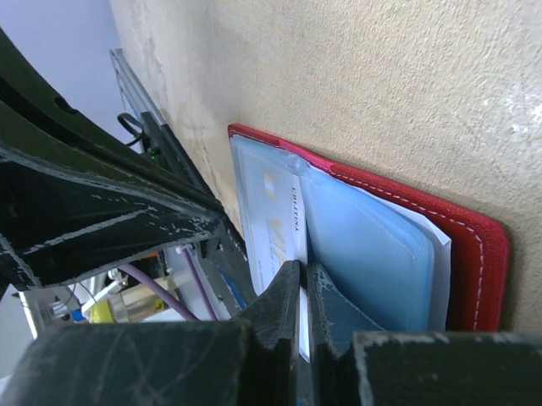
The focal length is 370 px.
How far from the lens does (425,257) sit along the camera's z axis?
8.4cm

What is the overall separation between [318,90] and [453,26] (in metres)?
0.05

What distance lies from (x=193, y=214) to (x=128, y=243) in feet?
0.11

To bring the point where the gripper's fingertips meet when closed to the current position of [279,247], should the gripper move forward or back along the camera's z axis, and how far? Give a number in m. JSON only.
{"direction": "forward", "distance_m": 0.019}

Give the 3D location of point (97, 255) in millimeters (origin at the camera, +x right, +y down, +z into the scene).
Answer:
(-78, 24, 174)

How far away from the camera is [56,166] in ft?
0.44

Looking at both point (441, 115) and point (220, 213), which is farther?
point (220, 213)

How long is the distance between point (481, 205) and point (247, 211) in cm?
12.8

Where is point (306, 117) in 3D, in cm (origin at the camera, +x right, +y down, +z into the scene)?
(1.3, -3.0, 12.9)

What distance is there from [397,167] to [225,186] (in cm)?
17.3

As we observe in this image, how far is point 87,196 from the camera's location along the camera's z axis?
15.5 cm

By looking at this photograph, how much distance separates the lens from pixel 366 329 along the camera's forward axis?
82 mm

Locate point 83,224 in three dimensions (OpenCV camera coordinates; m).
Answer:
(-0.076, 0.009, 0.159)

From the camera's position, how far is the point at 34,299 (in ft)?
3.78

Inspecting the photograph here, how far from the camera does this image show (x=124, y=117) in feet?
1.59

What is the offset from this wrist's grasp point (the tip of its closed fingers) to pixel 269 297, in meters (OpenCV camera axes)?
(-0.014, -0.003, -0.048)

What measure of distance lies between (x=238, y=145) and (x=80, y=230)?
7.5 centimetres

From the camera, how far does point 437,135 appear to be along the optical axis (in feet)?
0.26

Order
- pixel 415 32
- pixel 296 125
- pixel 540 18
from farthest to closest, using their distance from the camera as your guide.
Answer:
pixel 296 125 > pixel 415 32 > pixel 540 18

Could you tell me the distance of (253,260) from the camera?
20.0cm

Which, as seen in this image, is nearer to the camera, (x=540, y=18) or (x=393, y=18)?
(x=540, y=18)

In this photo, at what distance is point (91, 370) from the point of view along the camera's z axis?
1.25 inches

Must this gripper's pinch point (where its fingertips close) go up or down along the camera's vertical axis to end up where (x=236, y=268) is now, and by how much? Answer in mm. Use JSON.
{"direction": "down", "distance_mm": 21}

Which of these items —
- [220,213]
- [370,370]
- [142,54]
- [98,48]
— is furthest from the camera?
[98,48]

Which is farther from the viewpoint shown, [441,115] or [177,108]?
[177,108]

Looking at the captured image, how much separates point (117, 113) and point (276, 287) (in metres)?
0.61

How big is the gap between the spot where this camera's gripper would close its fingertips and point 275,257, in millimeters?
29
